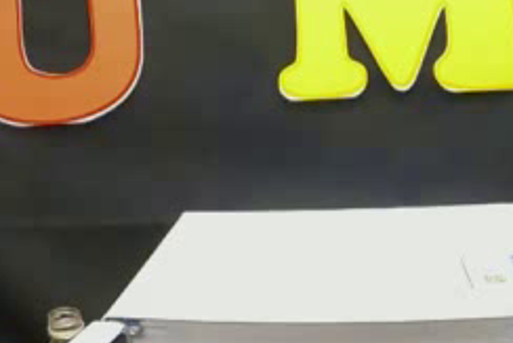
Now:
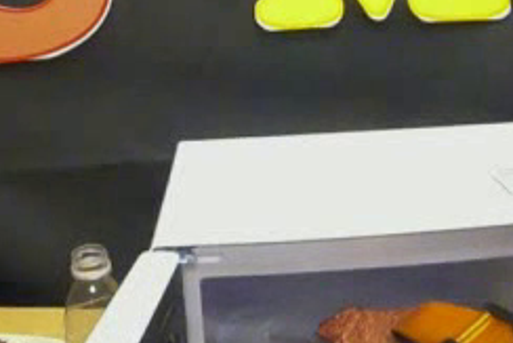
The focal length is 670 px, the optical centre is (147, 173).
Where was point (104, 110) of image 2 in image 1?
[135, 173]
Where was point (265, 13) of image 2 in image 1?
[289, 83]
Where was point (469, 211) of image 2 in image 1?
[414, 302]
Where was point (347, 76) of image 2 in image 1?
[372, 146]
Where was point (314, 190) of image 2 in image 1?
[277, 270]
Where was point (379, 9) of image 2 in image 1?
[403, 79]
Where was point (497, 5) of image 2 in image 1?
out of view
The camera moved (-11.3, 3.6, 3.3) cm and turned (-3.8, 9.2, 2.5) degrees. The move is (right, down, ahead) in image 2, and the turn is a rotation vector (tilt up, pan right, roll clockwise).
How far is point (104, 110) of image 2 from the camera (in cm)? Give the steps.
Match in image 1: (135, 173)
Lens distortion: too large to triangulate
Depth ≈ 86.9 cm
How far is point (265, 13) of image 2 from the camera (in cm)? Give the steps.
Match in image 1: (289, 83)
Lens distortion: too large to triangulate
Depth ≈ 85.0 cm
